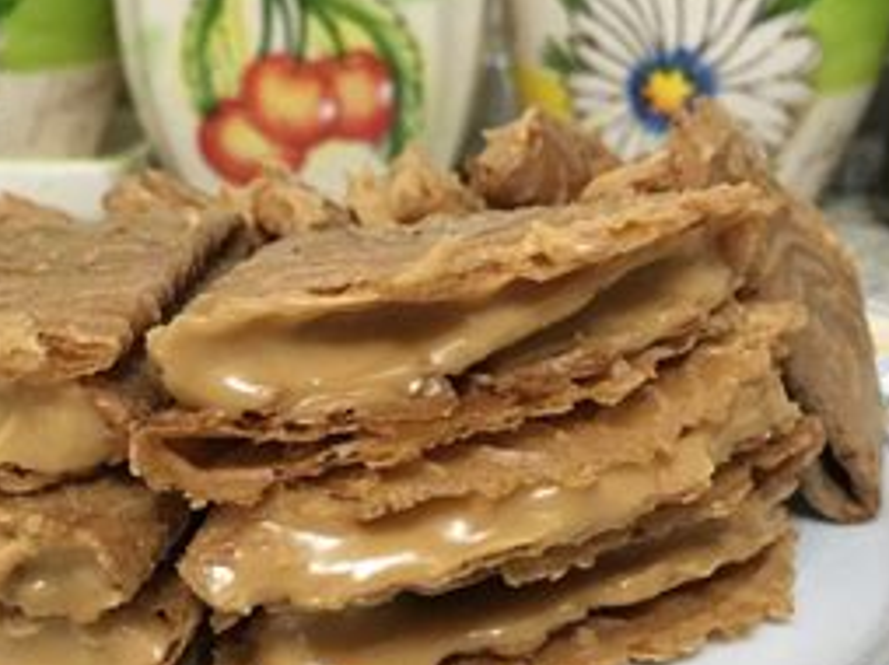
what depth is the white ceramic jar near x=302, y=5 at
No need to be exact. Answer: The white ceramic jar near x=302, y=5 sits about 55 centimetres away.
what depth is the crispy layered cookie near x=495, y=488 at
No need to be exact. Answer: The crispy layered cookie near x=495, y=488 sits about 32 centimetres away.
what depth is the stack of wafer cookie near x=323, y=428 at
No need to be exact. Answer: The stack of wafer cookie near x=323, y=428 sits about 32 centimetres away.
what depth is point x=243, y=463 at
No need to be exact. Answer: Point x=243, y=463 sits about 33 centimetres away.
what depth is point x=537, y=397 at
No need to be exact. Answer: Point x=537, y=397 sits about 33 centimetres away.
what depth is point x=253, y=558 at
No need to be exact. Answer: Point x=253, y=558 sits about 33 centimetres away.
